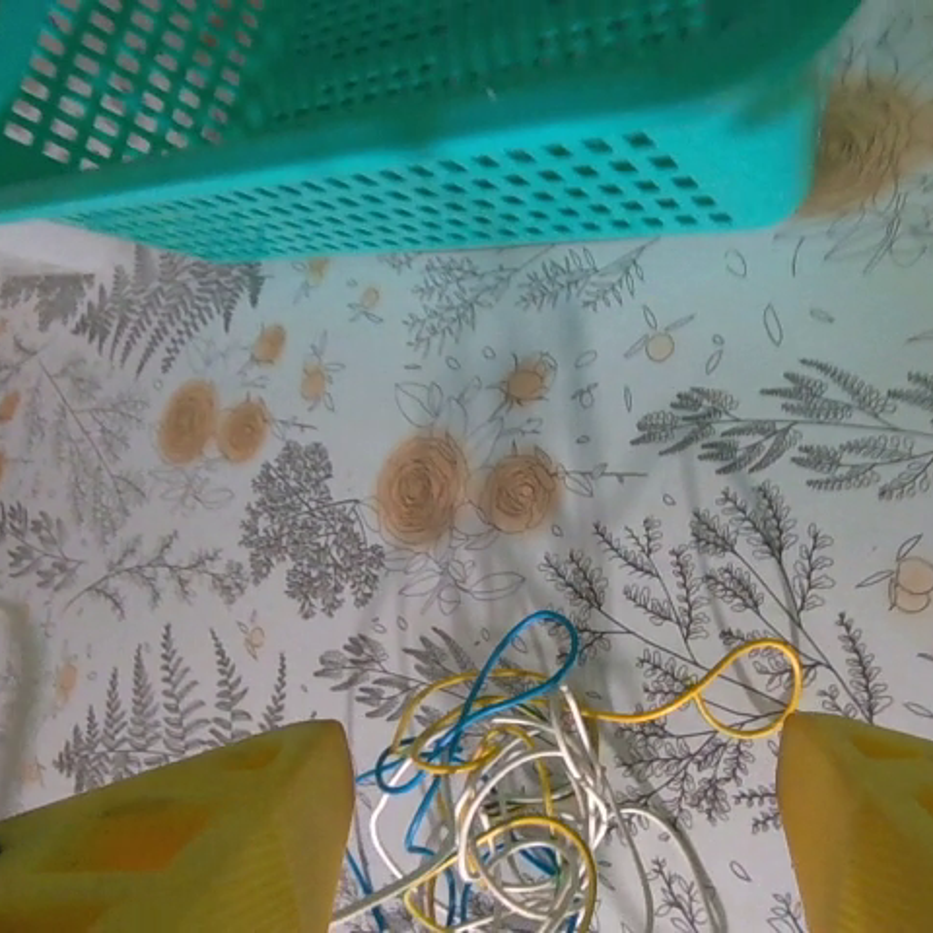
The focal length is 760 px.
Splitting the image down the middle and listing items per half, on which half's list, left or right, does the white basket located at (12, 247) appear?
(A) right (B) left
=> B
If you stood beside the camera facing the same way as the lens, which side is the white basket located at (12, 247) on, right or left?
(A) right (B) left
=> B
